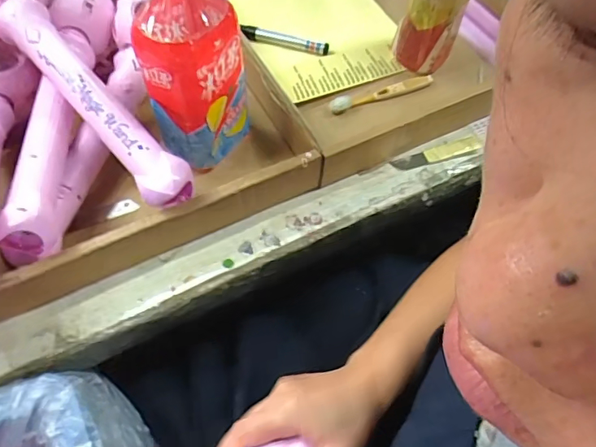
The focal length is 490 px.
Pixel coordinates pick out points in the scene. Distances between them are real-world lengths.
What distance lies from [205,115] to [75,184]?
142mm

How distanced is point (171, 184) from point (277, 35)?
31.0 centimetres

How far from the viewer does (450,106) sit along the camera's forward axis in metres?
0.534

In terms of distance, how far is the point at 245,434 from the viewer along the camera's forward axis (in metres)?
0.339

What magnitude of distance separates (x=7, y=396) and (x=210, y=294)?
0.605ft

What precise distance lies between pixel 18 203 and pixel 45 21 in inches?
8.26

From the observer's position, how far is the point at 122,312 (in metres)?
0.456

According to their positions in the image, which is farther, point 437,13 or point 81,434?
point 437,13

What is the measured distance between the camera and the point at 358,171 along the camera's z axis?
545 millimetres

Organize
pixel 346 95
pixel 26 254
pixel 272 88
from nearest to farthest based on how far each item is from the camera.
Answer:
pixel 26 254 < pixel 272 88 < pixel 346 95

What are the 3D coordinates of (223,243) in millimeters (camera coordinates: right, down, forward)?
(-77, 20, 497)

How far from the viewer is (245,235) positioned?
0.502 meters

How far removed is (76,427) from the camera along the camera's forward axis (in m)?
0.381

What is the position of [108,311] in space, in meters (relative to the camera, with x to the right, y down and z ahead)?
(-0.178, 0.083, 0.458)

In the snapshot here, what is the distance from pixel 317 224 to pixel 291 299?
0.432ft

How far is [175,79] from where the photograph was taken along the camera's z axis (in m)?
0.420

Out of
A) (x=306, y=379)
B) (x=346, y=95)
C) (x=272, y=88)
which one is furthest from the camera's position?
(x=346, y=95)

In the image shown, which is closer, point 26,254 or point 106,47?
point 26,254

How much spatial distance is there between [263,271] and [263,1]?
420 mm

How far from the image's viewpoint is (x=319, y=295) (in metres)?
0.599

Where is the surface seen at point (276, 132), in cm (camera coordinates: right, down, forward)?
(-2.6, -10.6, 56.6)

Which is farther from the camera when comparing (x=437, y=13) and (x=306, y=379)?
(x=437, y=13)

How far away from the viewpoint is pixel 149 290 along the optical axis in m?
0.470
